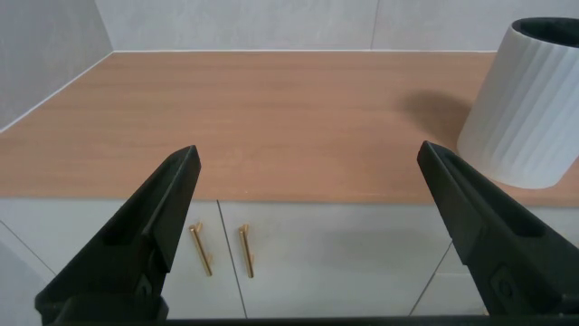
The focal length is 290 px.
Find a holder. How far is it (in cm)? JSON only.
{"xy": [534, 108], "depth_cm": 35.5}
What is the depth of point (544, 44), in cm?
32.4
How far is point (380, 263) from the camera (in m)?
0.553
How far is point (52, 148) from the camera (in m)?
0.505
